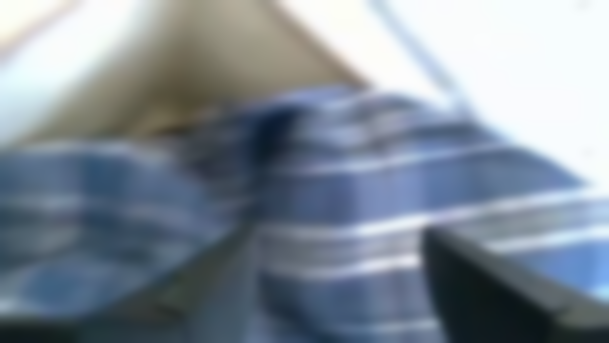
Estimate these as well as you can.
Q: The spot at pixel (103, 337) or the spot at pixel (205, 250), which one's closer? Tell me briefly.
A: The spot at pixel (103, 337) is closer.
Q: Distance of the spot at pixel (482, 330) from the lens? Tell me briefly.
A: The spot at pixel (482, 330) sits about 7.5 centimeters away.
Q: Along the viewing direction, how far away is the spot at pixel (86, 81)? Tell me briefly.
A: I'd say 18.9 centimeters.
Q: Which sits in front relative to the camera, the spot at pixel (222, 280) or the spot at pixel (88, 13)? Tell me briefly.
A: Closer: the spot at pixel (222, 280)
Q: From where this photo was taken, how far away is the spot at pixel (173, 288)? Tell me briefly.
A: That's 6.5 centimeters.
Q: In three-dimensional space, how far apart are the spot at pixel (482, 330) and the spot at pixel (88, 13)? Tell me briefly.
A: It comes to 18.3 centimeters.
